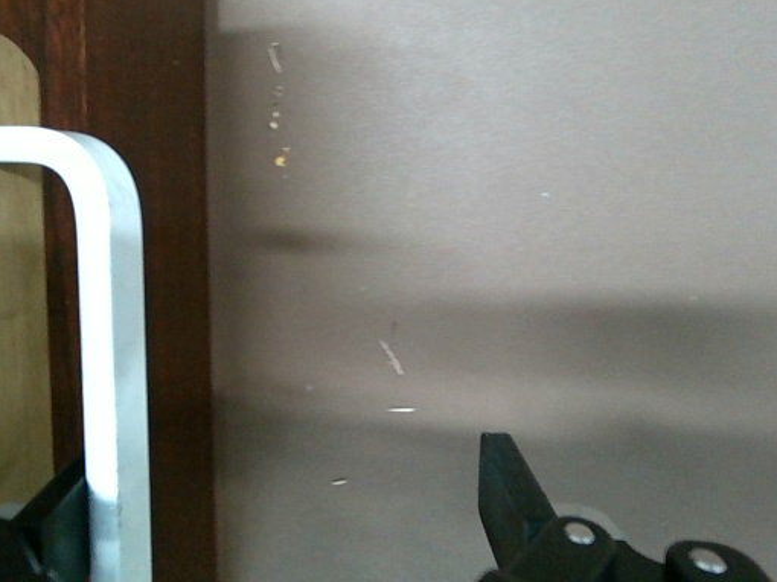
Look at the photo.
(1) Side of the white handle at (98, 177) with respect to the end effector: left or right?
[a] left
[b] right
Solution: a
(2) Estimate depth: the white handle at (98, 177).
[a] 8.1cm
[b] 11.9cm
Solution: b
